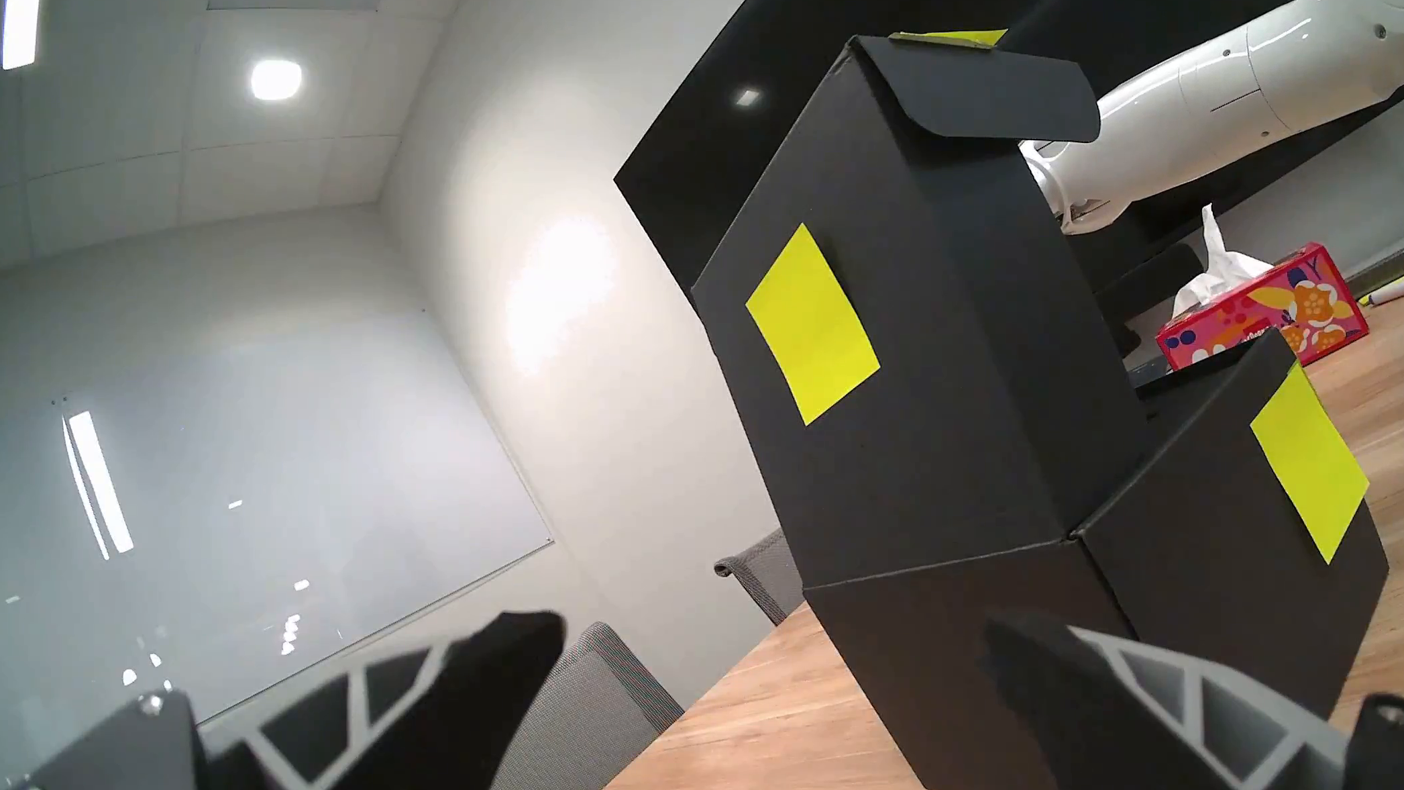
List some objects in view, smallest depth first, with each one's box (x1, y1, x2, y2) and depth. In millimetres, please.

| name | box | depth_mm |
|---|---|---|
| yellow sticky note | [1251, 364, 1369, 562] | 286 |
| yellow sticky note | [747, 224, 879, 425] | 318 |
| red tissue box | [1156, 243, 1368, 370] | 695 |
| gray office chair | [714, 529, 804, 625] | 1280 |

